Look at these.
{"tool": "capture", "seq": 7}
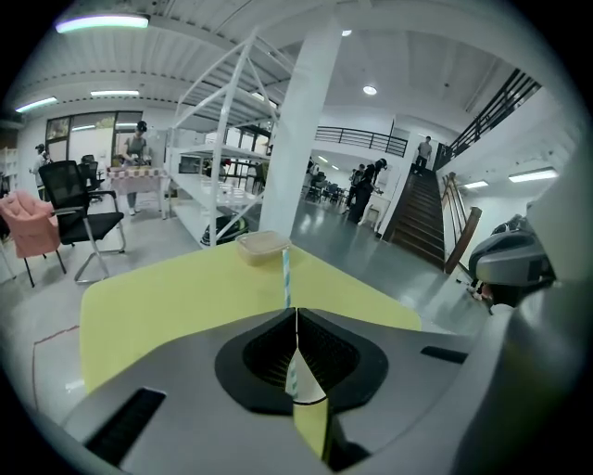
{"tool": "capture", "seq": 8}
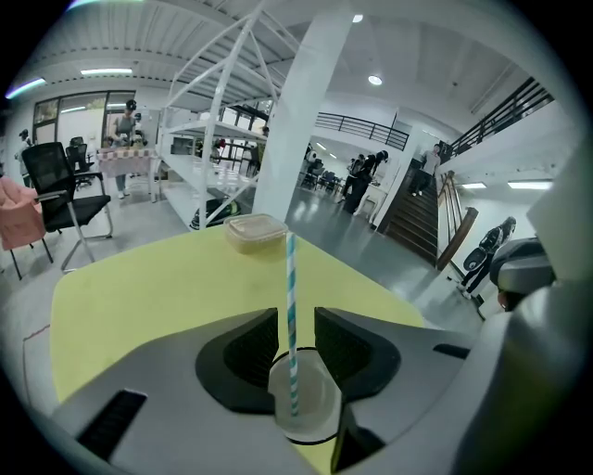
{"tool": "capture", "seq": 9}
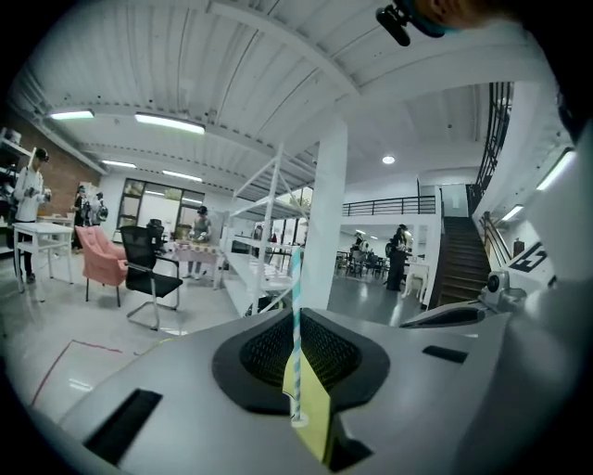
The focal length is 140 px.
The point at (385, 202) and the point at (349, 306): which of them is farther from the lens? the point at (385, 202)
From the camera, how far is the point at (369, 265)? ~510.1 centimetres
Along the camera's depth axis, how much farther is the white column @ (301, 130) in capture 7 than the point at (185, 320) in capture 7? ~72.4 centimetres
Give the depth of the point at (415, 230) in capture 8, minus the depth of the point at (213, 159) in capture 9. -82.7 centimetres
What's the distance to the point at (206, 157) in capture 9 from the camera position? ~306.1 centimetres
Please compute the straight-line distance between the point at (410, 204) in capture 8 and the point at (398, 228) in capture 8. ~100.0 centimetres
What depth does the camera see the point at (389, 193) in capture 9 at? ~571.9 centimetres
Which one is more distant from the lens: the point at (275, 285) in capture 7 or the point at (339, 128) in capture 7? the point at (339, 128) in capture 7
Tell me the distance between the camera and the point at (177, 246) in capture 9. ~189.5 centimetres
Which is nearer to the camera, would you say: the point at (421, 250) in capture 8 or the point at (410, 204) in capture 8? the point at (421, 250) in capture 8
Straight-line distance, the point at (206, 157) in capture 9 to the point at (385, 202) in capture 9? ~716.6 centimetres
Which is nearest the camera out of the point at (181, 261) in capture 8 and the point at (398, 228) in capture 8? the point at (181, 261) in capture 8
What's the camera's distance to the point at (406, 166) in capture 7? ~192.9 centimetres
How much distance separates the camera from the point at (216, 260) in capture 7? ~35.7 centimetres
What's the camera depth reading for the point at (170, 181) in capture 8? ~196.0 centimetres
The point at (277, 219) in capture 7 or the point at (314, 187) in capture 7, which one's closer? the point at (277, 219) in capture 7
